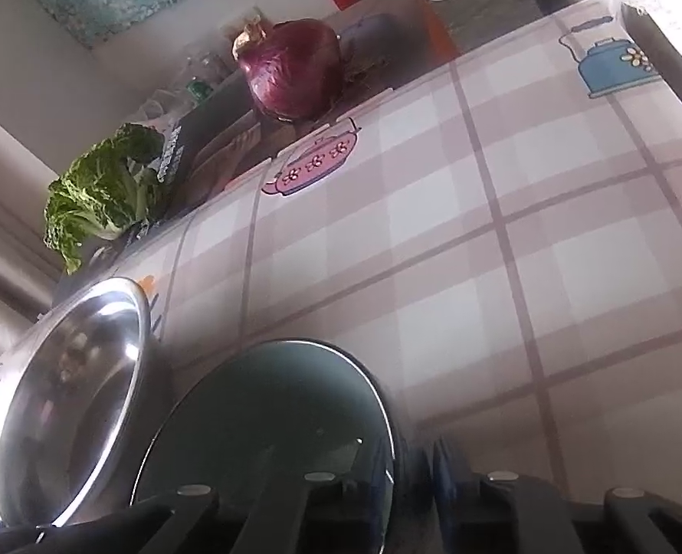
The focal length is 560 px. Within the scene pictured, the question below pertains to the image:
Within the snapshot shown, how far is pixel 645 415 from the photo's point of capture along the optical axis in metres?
0.16

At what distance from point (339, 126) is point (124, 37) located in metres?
1.80

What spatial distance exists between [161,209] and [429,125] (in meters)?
0.37

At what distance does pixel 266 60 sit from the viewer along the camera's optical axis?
1.508 feet

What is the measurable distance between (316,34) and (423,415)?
36.2cm

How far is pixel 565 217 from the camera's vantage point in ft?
0.72

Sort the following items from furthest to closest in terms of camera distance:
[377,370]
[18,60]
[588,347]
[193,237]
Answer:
[18,60], [193,237], [377,370], [588,347]

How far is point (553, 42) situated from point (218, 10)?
1767 millimetres

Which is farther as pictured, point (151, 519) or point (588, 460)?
point (588, 460)

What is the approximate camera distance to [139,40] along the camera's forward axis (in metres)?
1.83

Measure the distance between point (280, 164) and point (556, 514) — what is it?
340 millimetres

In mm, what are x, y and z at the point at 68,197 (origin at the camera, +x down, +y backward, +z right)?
(-91, -586, -305)

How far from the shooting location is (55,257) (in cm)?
174.0

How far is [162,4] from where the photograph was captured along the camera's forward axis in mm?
1722

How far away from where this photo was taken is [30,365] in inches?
13.56

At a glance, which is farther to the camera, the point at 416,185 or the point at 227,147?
the point at 227,147

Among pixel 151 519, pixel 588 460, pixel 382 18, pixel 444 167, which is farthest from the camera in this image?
pixel 382 18

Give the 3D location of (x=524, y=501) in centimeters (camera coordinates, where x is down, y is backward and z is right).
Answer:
(3.6, -8.3, 2.9)

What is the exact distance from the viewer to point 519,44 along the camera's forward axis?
31.2 centimetres

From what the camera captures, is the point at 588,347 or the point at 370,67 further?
the point at 370,67

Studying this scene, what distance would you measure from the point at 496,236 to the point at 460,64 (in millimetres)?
155

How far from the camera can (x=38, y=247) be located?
1.68m

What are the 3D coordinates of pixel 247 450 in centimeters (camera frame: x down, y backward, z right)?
(5.6, -18.1, -3.2)
